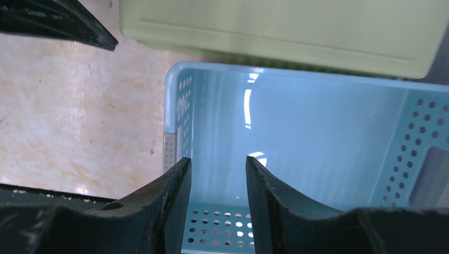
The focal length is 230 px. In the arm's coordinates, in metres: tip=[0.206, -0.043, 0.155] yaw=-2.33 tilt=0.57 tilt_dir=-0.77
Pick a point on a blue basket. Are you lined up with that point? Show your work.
Blue basket: at (342, 132)
Spot straight below the gripper: (219, 109)
Gap right in the image ≈ 0.162 m
Gap up in the image ≈ -0.028 m
Image right, in the arm's axes = (cos(yaw), sin(yaw)) = (cos(-2.33), sin(-2.33)) = (-0.688, -0.725)
Image up, in the arm's axes = (-sin(yaw), cos(yaw)) = (0.725, -0.688)
Move = gap right · image right + gap up · image up = 0.162 · (-0.688, -0.725) + (-0.028) · (0.725, -0.688) = (-0.132, -0.098) m
Goal = tip + move = (0.206, -0.043) + (-0.132, -0.098) = (0.074, -0.141) m
Length of the move = √((-0.132)² + (-0.098)²) = 0.164 m
Lined up (within 0.02 m)? 0.164 ≥ 0.02, so no
